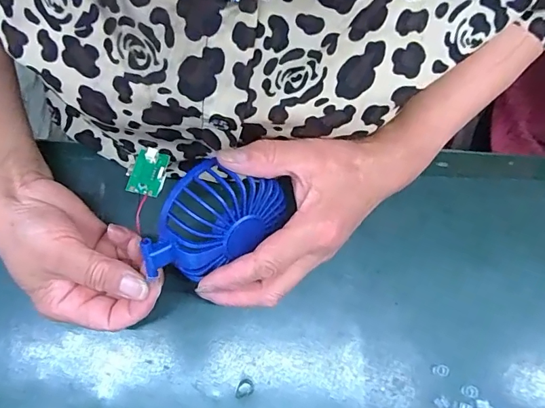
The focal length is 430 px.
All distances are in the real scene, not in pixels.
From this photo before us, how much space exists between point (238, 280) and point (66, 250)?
0.359 ft

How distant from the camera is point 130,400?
302 mm

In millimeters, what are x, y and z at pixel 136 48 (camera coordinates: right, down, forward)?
(-71, -81, 222)

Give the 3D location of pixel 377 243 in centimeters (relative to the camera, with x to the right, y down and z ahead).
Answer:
(8.5, 3.4, 37.2)

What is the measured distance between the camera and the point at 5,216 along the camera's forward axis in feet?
0.84

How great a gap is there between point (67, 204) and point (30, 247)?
0.05 meters

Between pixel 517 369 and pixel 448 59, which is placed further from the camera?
pixel 517 369

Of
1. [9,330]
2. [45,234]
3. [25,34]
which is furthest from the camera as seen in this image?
[9,330]

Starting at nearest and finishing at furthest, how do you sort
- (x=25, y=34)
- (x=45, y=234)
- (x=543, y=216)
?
(x=25, y=34) < (x=45, y=234) < (x=543, y=216)

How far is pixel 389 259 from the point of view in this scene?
1.222 ft

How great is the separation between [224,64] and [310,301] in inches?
7.82

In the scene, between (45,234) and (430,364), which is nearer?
(45,234)

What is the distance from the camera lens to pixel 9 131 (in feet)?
0.96

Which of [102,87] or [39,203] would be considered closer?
[102,87]

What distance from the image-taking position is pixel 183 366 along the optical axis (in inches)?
12.46

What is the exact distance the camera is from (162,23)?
21.2 centimetres

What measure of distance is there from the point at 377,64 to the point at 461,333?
234mm

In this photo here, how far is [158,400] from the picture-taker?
12.00 inches

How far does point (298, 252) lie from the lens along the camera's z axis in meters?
0.27

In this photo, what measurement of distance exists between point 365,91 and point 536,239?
247mm

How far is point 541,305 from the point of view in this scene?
38.0cm

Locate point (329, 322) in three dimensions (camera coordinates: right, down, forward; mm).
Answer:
(43, 94, 343)

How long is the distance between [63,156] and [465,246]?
1.144 feet
